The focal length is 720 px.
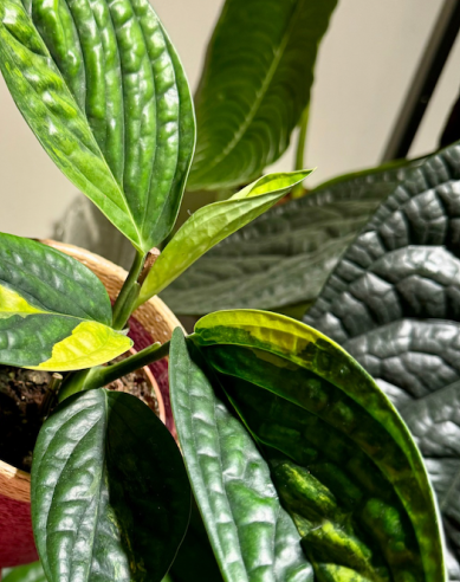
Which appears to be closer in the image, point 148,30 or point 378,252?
point 148,30

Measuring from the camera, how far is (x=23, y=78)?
0.35m

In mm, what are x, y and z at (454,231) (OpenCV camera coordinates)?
(138, -36, 467)

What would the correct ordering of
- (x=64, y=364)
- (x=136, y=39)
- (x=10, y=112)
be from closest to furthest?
(x=64, y=364) → (x=136, y=39) → (x=10, y=112)

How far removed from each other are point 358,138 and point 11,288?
1.98 ft

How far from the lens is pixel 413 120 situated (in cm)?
86

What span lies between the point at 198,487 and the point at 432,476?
23cm

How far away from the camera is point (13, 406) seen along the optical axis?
0.45 m

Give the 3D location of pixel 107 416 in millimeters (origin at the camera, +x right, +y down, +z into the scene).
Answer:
(-65, 66, 371)

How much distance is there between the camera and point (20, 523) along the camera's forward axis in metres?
0.41

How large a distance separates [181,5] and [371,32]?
218 mm

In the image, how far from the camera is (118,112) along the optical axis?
1.27 ft

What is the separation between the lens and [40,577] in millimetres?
567

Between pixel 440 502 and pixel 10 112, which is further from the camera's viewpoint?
pixel 10 112

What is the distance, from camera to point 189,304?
60 centimetres

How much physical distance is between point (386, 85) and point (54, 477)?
25.9 inches

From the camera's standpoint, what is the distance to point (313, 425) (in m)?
0.33

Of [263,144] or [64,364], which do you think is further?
[263,144]

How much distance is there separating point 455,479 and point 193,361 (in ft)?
0.70

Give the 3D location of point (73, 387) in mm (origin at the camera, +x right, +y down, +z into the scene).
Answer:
(-92, 57, 413)

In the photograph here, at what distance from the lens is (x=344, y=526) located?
0.33 m

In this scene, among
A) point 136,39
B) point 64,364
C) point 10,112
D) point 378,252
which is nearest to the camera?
point 64,364
